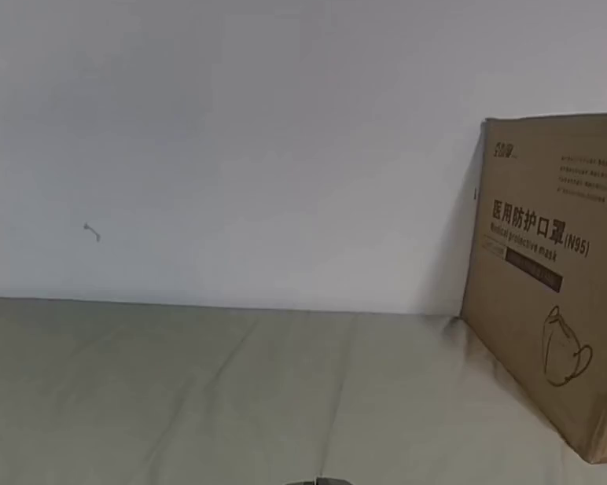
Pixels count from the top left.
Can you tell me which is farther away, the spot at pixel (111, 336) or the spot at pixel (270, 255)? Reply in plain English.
Farther: the spot at pixel (270, 255)
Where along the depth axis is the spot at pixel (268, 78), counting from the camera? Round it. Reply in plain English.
Looks like 96 cm.
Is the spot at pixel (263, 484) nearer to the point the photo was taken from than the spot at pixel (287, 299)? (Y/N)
Y
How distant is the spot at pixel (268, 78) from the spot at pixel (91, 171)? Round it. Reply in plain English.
46 cm or so.
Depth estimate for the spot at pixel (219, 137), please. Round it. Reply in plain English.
It's roughly 98 cm from the lens.
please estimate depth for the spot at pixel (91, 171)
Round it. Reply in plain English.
Its depth is about 98 cm.
